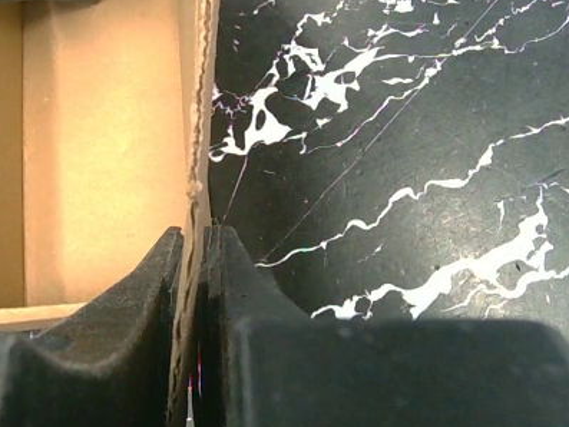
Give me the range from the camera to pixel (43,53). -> 28.0 cm
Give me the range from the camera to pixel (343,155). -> 24.9 cm
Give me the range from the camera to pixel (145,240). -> 26.0 cm
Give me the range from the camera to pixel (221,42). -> 27.2 cm
